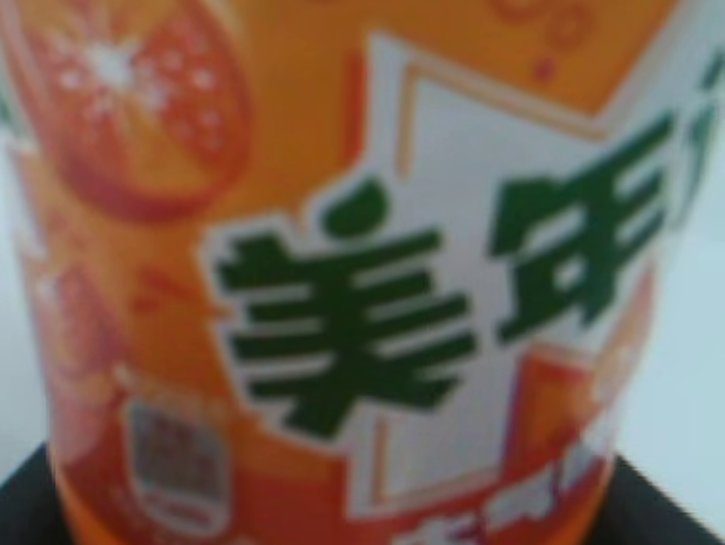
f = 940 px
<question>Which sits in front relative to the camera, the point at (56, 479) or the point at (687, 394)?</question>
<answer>point at (56, 479)</answer>
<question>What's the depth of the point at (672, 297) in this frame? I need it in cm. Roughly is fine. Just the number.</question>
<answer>27</answer>
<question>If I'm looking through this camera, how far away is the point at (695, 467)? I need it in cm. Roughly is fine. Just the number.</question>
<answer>22</answer>
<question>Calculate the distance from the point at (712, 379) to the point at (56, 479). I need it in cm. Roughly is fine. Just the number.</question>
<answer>19</answer>
